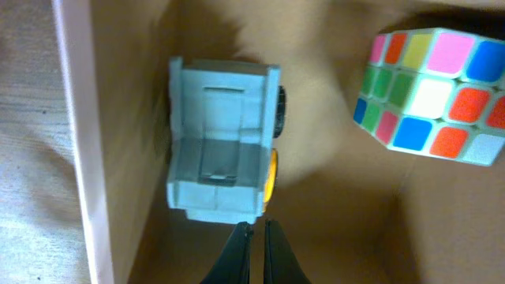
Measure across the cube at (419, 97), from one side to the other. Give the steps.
Real span ≈ 1.9 cm
Edges: (417, 115), (424, 74)
Span in the image = √((424 − 417)² + (115 − 74)²) = 42 px
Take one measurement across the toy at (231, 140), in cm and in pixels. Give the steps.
Real span ≈ 4.7 cm
Edges: (173, 139), (272, 141)
Span in the image = √((272 − 173)² + (141 − 139)²) = 99 px
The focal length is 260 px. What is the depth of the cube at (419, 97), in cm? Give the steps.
Distance = focal length × real span ÷ span in the image = 260 × 1.9 ÷ 42 = 11.8 cm
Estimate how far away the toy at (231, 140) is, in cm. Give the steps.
Distance = focal length × real span ÷ span in the image = 260 × 4.7 ÷ 99 = 12.3 cm
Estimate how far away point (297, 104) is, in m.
0.18
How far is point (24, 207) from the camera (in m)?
0.22
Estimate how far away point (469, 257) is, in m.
0.14
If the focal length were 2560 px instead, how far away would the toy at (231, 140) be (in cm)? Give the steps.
Distance = focal length × real span ÷ span in the image = 2560 × 4.7 ÷ 99 = 121.5 cm
